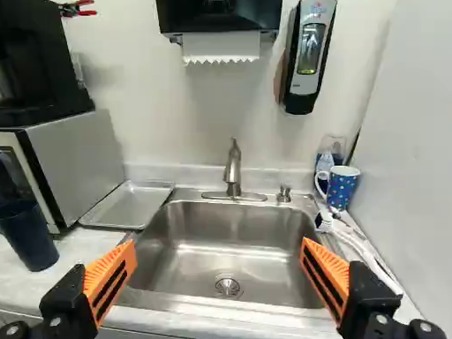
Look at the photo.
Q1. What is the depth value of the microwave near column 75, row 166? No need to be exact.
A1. 64 centimetres.

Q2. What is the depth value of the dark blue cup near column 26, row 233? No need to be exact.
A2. 47 centimetres.

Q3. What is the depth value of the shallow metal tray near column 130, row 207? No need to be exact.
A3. 77 centimetres.

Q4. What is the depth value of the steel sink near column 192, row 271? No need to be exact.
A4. 78 centimetres.

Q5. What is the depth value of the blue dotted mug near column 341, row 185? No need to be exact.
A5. 68 centimetres.

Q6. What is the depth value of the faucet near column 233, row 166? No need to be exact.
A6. 76 centimetres.

